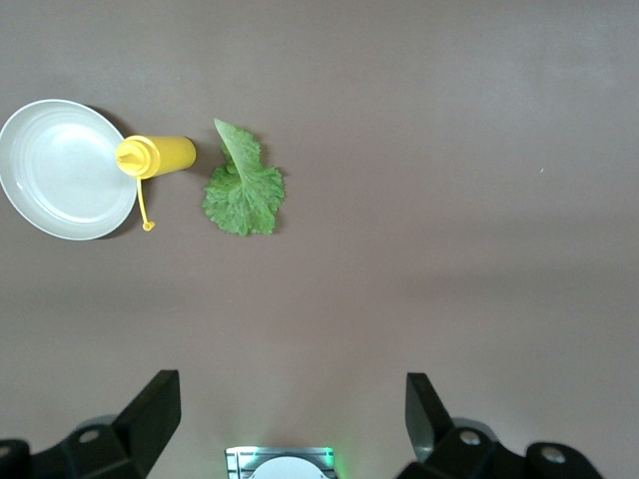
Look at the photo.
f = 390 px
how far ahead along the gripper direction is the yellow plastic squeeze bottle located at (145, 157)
10.5 in.
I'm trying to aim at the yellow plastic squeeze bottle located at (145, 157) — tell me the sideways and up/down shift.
7.0 in to the left / 4.7 in up.
